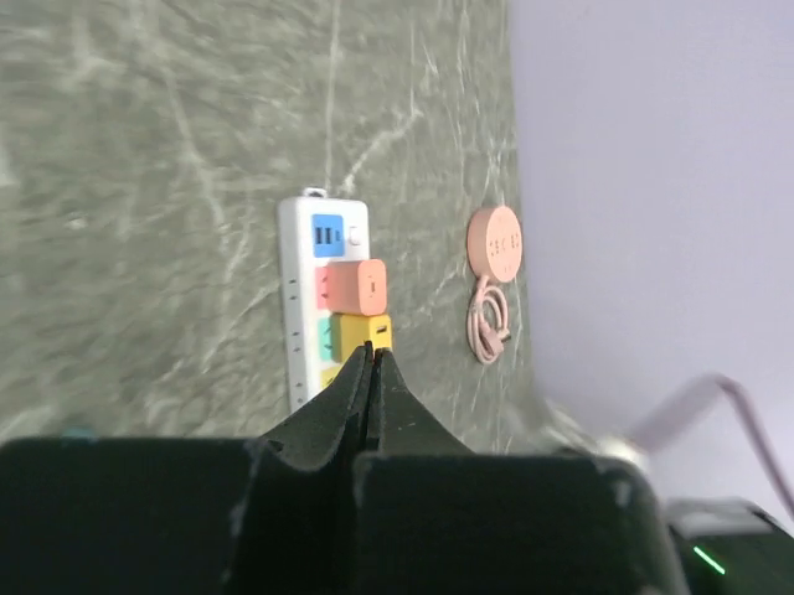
Q1. How much distance separates the camera from the yellow plug @ [360, 331], in cm?
A1. 37.9 cm

Q2. how far left-right is the pink plug @ [354, 288] relative to the hand
Answer in cm.
A2. 2.7 cm left

Q3. Quick check: fingertips to the pink plug @ [354, 288], along the approach axis, how far, in cm?
A3. 16.1 cm

Q4. The socket @ [298, 298]: nearer than 10 cm to the end effector's fingertips? Write 1 for yes and 0 for no.
A4. 0

Q5. To get my fingers lined up with the yellow plug @ [360, 331], which way and how far do I move sideways, in cm?
A5. 2.3 cm left

